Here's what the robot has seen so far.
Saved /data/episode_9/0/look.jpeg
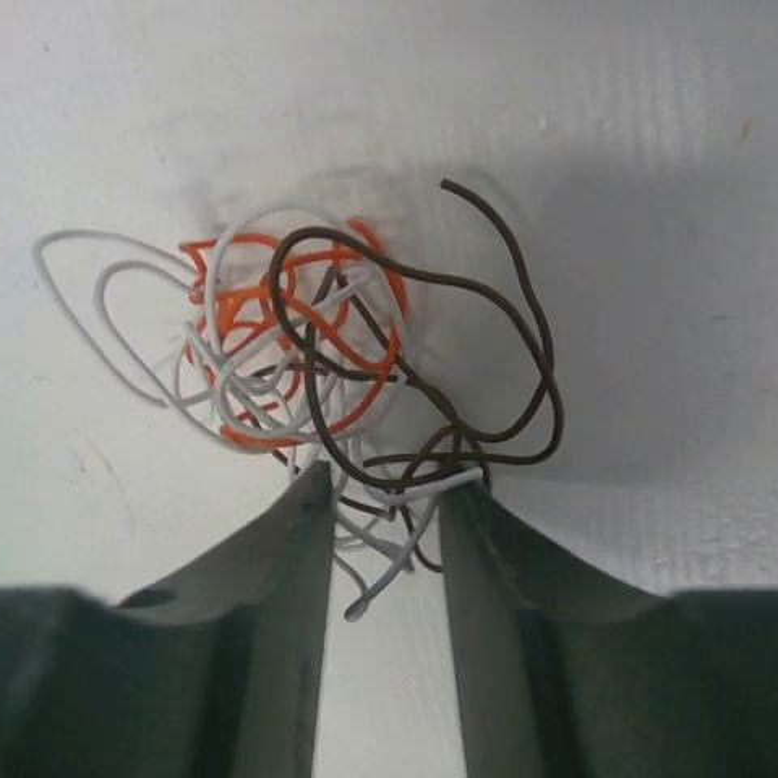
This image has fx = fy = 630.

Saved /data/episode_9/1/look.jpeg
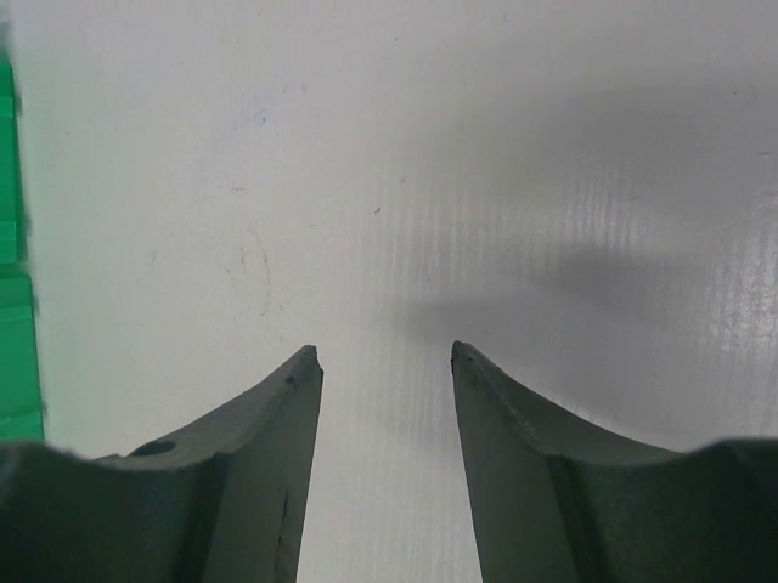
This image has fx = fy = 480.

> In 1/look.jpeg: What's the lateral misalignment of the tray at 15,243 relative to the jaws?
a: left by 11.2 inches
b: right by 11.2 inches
a
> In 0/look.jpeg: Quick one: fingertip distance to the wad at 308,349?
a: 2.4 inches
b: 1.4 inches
b
